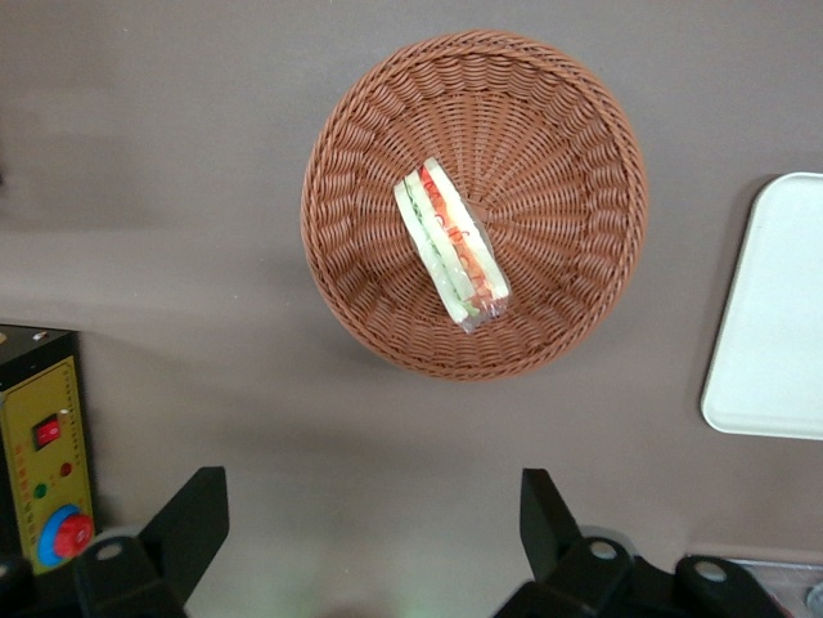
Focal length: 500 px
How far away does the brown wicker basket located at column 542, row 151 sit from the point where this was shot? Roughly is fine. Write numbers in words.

forty-four centimetres

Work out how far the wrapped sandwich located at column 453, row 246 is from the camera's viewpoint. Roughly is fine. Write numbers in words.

thirty-nine centimetres

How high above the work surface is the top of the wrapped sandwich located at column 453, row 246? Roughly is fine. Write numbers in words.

thirteen centimetres

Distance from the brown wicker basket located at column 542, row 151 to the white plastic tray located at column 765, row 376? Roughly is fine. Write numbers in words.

thirty-three centimetres

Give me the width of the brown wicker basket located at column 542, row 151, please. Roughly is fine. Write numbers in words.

twenty-nine centimetres

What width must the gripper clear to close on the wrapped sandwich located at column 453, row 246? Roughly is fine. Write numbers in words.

five centimetres

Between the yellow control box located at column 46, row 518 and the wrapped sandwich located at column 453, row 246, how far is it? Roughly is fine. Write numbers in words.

forty-nine centimetres

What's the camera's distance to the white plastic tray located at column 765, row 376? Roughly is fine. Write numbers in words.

fifty-one centimetres

